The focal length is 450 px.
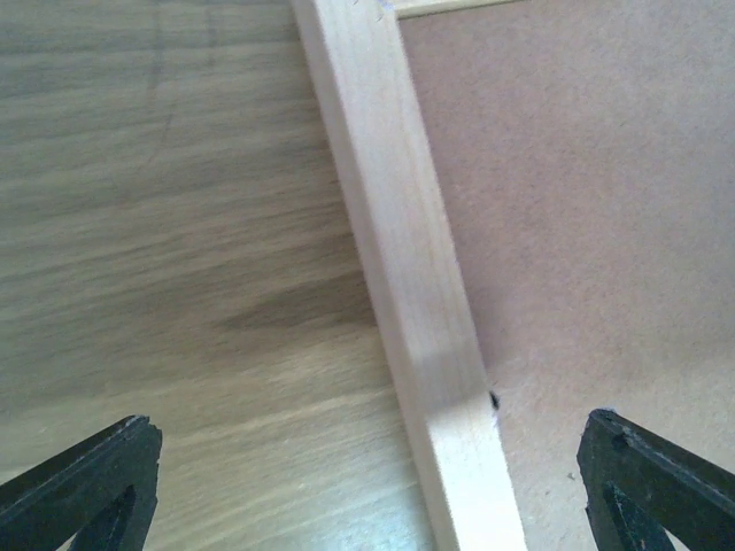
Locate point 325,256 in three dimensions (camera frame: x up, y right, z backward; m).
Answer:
(0.007, -0.011, -0.126)

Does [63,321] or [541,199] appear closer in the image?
[63,321]

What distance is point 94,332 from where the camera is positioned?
11.3 cm

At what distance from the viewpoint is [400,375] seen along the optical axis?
0.128m

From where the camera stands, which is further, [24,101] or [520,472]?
[520,472]

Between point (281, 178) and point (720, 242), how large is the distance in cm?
15.4

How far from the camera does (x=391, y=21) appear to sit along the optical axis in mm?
108

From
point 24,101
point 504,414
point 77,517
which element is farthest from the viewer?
point 504,414

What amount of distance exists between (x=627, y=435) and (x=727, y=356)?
11.7 cm

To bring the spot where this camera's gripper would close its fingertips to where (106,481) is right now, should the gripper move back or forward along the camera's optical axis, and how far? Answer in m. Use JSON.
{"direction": "back", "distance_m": 0.019}

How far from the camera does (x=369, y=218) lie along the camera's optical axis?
110mm

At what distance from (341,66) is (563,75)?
0.261ft

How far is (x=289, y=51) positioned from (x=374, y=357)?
8.9 cm

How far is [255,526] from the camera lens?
12.4 centimetres

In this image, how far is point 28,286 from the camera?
4.31 inches

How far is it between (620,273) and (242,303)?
0.121 m

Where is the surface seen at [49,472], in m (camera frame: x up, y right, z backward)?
(-0.029, -0.048, -0.068)

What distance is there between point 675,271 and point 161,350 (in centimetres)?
16.6

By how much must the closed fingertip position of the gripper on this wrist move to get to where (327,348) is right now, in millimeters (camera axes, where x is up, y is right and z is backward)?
(15, -11, -32)

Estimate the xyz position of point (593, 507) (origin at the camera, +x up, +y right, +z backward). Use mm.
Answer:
(-47, 46, -91)

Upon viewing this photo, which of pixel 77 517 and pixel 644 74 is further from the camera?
pixel 644 74

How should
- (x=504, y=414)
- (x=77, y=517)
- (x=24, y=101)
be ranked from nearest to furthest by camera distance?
1. (x=77, y=517)
2. (x=24, y=101)
3. (x=504, y=414)

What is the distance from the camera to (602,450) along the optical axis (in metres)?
0.086

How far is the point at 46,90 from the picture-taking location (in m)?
0.109

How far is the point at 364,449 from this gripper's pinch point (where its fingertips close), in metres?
0.038

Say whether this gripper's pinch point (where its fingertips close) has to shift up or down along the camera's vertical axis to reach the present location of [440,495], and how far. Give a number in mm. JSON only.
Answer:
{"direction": "down", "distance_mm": 22}

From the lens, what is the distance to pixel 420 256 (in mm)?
111
